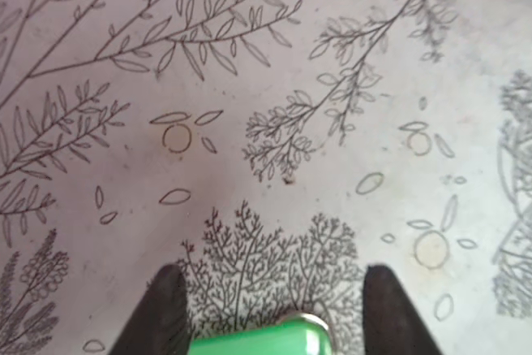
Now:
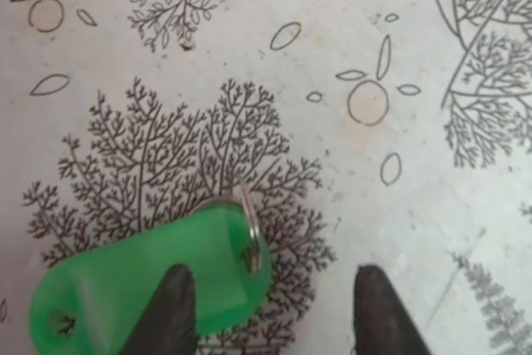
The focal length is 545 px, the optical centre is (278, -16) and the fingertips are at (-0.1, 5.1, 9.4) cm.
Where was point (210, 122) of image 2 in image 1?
[300, 246]
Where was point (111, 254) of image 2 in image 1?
[211, 344]
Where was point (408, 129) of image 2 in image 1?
[462, 276]
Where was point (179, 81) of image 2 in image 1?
[279, 209]
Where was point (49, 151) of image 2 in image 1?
[170, 251]
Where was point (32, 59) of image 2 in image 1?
[163, 174]
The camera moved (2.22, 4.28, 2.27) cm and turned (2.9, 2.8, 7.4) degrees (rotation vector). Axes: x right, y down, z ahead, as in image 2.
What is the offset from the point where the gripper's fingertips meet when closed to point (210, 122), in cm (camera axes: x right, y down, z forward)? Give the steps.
In image 1: (300, 246)
Lens distortion: small, but non-square pixels can throw off triangulation
Depth by eye ≈ 11.7 cm
Right of the camera ≈ -1.5 cm
Down from the camera ≈ 2.7 cm
From the fingertips = (right, down, depth) − fingertips = (-1.5, 2.7, 11.7) − (-0.1, 5.1, 9.4) = (-1.4, -2.4, 2.3) cm
Between the fingers? no
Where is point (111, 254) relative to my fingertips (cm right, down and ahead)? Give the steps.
In image 1: (211, 344)
Lens distortion: small, but non-square pixels can throw off triangulation
Depth by eye ≈ 10.4 cm
Right of the camera ≈ -3.2 cm
Down from the camera ≈ 4.8 cm
From the fingertips = (right, down, depth) − fingertips = (-3.2, 4.8, 10.4) − (-0.1, 5.1, 9.4) = (-3.1, -0.3, 1.0) cm
Between the fingers? maybe
